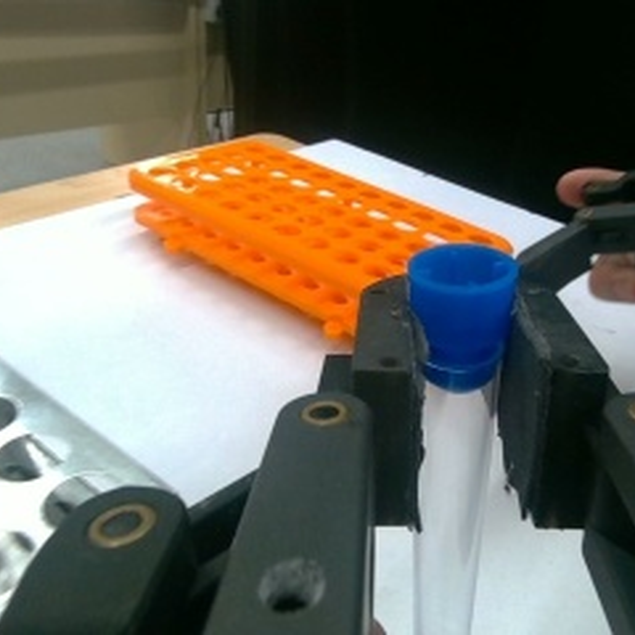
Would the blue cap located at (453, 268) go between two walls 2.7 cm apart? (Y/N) Y
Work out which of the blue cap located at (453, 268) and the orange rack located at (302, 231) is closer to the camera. blue cap
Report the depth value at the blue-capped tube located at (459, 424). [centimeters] 10.2
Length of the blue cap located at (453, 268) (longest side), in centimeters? 2.7
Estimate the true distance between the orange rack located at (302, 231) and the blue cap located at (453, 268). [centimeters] 25.4
